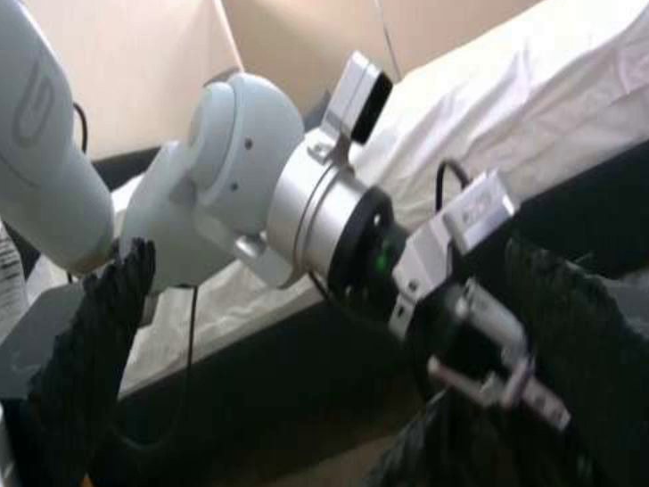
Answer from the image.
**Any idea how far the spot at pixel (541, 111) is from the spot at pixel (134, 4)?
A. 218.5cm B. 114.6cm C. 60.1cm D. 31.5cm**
A.

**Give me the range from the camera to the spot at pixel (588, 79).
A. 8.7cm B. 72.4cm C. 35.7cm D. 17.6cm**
B.

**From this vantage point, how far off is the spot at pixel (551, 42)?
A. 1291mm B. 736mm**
B.

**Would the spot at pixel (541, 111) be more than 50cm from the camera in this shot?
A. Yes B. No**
A.

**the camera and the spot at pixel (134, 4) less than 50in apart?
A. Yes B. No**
B.

